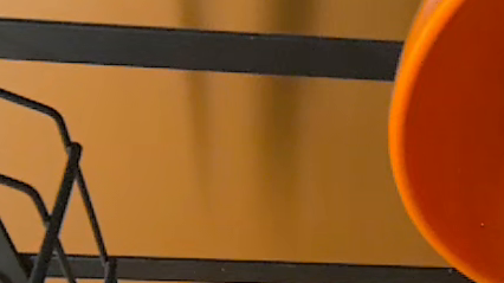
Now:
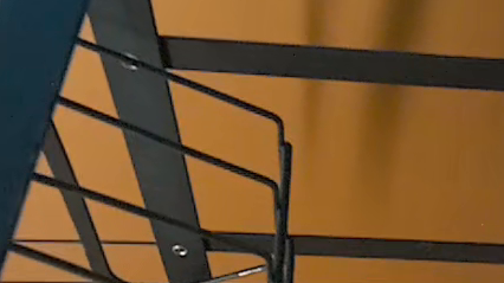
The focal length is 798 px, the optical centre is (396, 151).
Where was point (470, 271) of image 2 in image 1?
out of view
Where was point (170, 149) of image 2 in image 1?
out of view
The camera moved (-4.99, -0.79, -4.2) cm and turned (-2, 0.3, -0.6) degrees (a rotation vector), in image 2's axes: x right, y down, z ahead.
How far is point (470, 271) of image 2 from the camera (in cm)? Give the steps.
Same point in image 1: out of view, so can't triangulate
Depth by eye ≈ 50.4 cm
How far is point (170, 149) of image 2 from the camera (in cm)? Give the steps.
Same point in image 1: out of view, so can't triangulate
Depth by eye ≈ 25.8 cm
